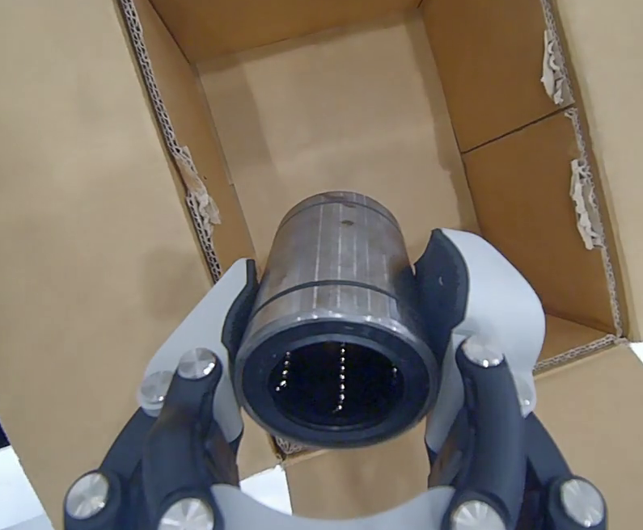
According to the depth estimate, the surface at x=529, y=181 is 27.3 centimetres from the camera.
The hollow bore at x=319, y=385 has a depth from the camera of 11.3 centimetres.
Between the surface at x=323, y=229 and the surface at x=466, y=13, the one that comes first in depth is the surface at x=323, y=229.
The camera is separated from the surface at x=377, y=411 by 10.6 centimetres.
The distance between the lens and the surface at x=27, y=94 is 18.5 centimetres.
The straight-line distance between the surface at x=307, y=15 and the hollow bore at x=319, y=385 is 30.9 centimetres.
